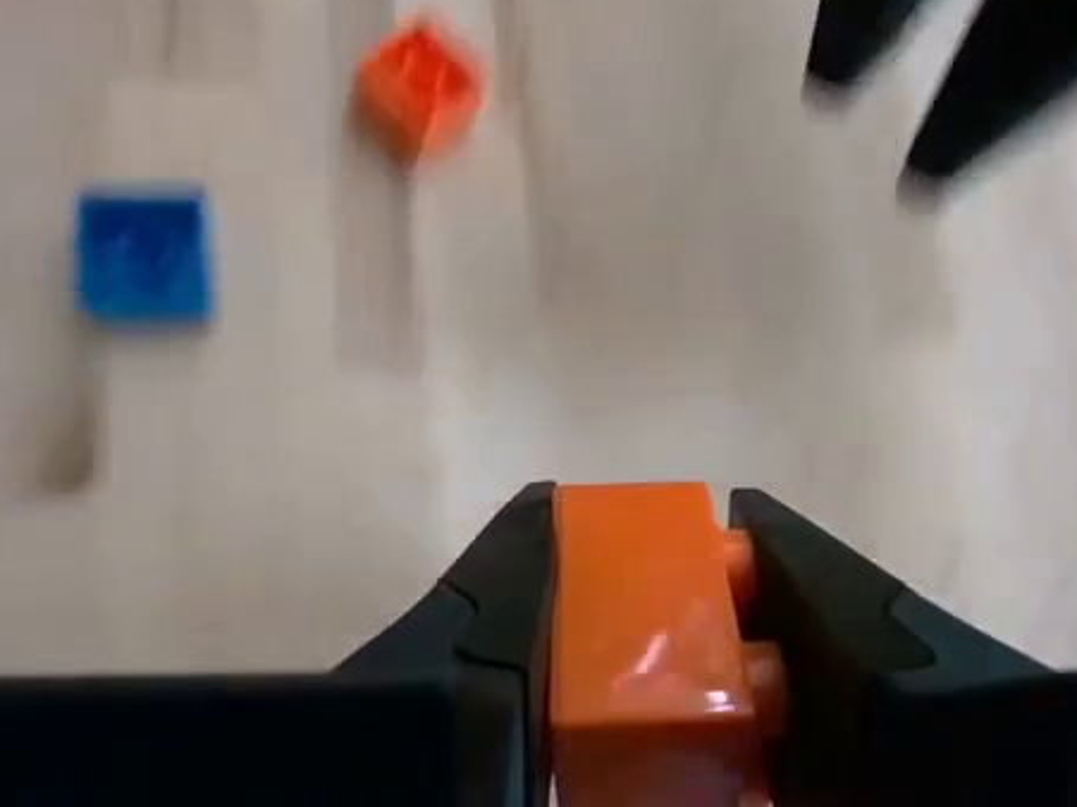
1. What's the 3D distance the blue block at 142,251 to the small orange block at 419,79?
Approx. 0.102 meters
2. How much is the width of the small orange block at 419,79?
Approx. 0.041 meters
